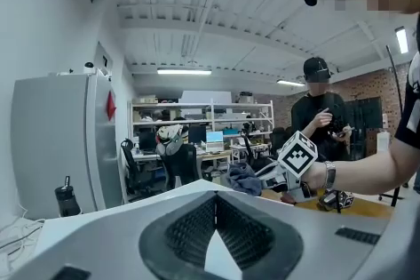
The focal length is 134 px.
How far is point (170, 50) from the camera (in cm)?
256.1
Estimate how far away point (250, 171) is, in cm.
34.9
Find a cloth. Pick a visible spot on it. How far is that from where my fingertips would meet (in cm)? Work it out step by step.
Where the fingertips would meet: pixel (223, 188), depth ~ 11.0 cm
Cloth: pixel (242, 178), depth ~ 33.7 cm
Ahead = object depth - fingertip depth = 33.7 - 11.0 = 22.7 cm
Right of the fingertips ~ 6.8 cm
Down from the fingertips ~ 8.2 cm
Distance = sqrt(ahead**2 + right**2 + down**2) = sqrt(22.7**2 + 6.8**2 + 8.2**2) = 25.1 cm
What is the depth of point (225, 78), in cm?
396.6
